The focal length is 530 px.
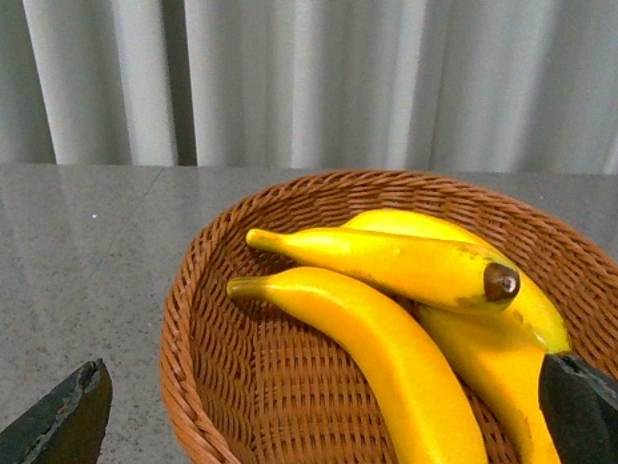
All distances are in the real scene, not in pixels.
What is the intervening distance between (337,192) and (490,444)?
223mm

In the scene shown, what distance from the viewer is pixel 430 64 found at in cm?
61.2

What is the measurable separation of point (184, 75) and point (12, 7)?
0.675 feet

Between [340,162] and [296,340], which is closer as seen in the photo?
[296,340]

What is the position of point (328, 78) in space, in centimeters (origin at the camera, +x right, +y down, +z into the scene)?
(2.1, -17.6, 61.7)

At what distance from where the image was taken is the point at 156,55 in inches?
22.95

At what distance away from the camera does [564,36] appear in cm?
61.0

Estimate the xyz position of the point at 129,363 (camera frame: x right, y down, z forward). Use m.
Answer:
(-0.115, 0.084, 0.329)

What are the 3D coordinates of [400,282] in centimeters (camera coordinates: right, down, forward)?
(5.2, 2.9, 30.9)

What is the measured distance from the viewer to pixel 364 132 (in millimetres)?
667

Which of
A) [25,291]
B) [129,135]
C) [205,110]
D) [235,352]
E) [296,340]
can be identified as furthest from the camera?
[129,135]

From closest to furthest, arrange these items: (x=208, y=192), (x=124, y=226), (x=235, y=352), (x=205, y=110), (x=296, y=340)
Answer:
(x=235, y=352) < (x=296, y=340) < (x=124, y=226) < (x=208, y=192) < (x=205, y=110)

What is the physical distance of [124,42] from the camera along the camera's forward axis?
59.5cm

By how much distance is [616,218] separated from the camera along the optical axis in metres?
0.552

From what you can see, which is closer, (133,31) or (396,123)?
(133,31)

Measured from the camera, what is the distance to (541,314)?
318 millimetres

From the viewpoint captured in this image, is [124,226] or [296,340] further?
[124,226]

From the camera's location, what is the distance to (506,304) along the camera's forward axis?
25.3cm

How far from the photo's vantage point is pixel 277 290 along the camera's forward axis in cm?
33.3

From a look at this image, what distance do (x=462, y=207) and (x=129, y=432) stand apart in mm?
290

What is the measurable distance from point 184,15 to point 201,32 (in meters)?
0.031

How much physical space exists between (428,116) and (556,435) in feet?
1.900

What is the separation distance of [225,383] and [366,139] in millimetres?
453
